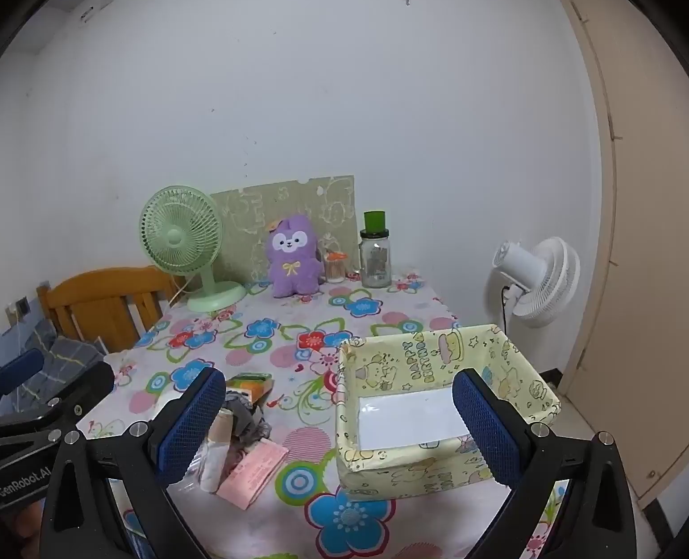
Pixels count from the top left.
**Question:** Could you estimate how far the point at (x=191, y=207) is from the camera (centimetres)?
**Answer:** 51.6 centimetres

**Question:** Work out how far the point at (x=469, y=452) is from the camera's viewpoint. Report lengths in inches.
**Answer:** 6.4 inches

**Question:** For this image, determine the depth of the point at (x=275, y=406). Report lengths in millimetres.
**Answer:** 337 millimetres

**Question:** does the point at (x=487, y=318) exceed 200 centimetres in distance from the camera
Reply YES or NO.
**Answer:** NO

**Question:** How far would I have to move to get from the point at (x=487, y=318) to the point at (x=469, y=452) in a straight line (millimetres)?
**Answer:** 867 millimetres

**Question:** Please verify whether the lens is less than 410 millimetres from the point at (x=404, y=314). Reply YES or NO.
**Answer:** NO

